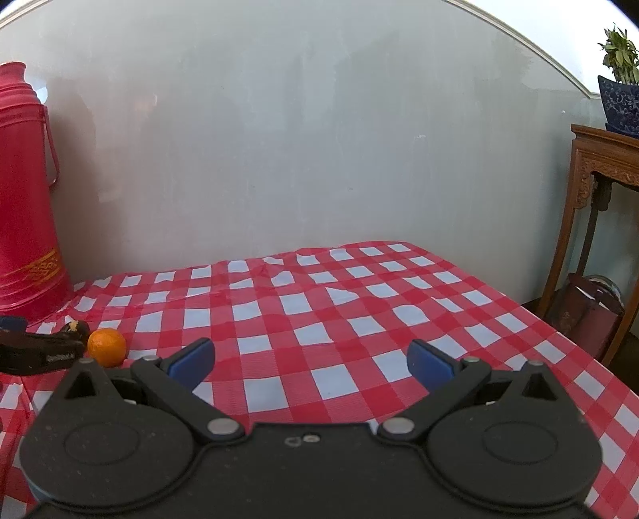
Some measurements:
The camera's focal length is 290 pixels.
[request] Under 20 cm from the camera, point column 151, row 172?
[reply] No
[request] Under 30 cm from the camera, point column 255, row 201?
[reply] No
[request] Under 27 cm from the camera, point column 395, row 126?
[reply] No
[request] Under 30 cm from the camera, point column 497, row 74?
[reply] No
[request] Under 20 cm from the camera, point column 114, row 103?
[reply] No
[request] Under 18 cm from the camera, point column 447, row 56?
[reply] No
